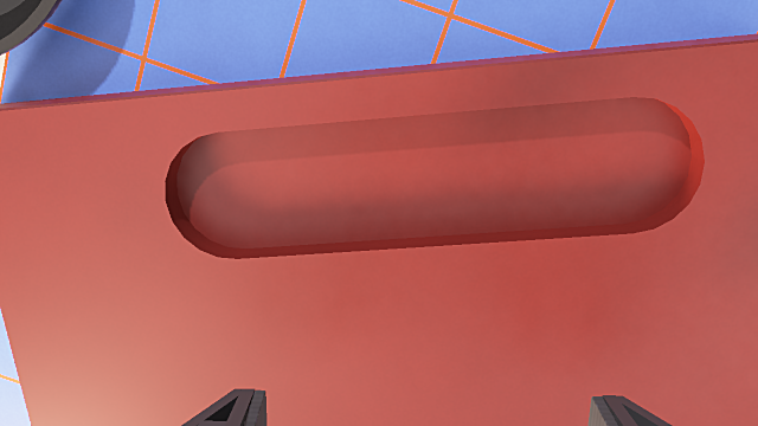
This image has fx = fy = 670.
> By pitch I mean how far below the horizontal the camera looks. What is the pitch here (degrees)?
74 deg
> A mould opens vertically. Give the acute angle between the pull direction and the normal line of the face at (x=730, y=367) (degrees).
0 deg
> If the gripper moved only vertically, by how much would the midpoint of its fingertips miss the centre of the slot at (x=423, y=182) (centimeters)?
4.2 cm
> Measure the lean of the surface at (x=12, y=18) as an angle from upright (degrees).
51 deg
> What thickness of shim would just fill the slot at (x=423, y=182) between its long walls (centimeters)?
2.8 cm
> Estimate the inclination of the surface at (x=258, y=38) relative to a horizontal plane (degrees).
0 deg
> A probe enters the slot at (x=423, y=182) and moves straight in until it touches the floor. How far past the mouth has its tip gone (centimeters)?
0.7 cm
